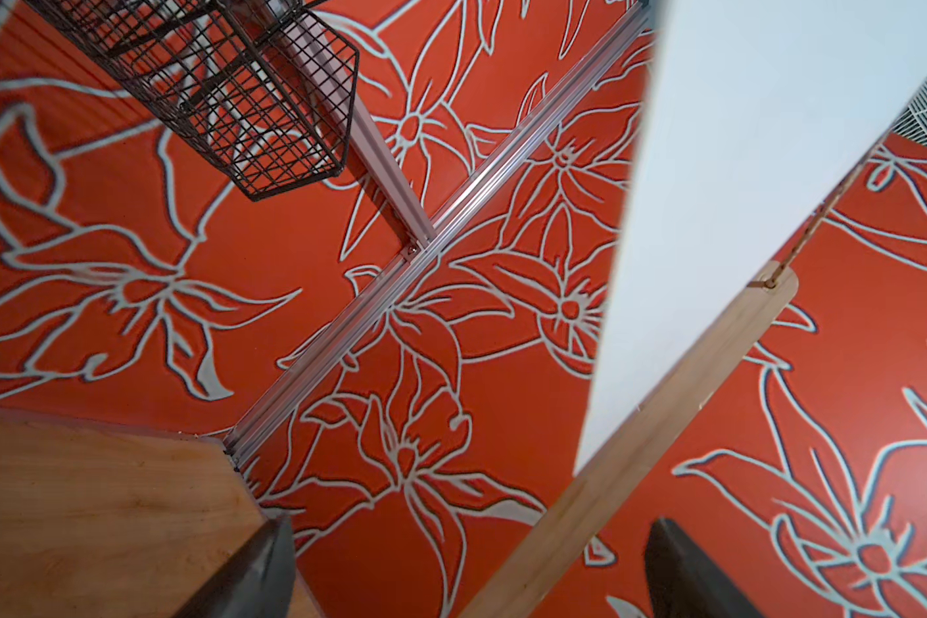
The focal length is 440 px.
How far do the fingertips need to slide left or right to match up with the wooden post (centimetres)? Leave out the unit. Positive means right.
9
